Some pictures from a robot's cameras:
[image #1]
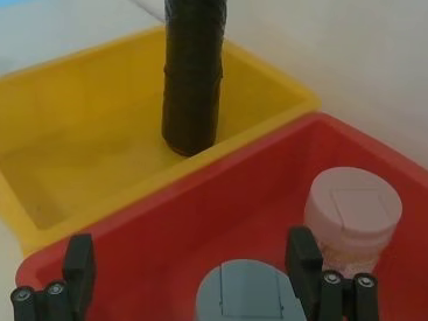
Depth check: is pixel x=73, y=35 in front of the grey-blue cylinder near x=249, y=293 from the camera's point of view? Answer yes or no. no
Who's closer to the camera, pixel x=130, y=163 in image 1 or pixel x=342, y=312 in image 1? pixel x=342, y=312 in image 1
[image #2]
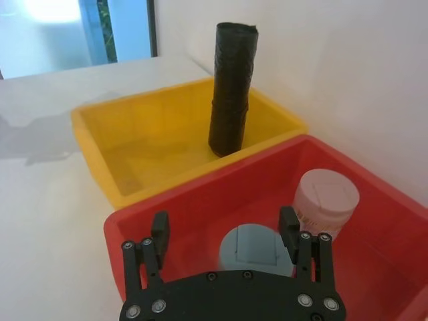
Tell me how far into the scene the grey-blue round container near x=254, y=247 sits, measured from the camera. ~17.3 cm
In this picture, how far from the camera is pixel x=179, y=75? ~56.7 cm
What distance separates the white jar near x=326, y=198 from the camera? ~21.3 cm
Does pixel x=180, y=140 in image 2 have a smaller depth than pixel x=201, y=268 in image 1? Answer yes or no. no
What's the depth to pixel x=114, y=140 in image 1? ~40.1 cm
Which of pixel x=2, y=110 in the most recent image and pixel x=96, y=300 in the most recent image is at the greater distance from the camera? pixel x=2, y=110 in the most recent image
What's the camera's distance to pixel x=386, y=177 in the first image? ~30.8 cm
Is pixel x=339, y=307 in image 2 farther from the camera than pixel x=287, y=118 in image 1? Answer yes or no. no
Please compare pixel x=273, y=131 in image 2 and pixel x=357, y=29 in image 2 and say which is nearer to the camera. pixel x=357, y=29 in image 2
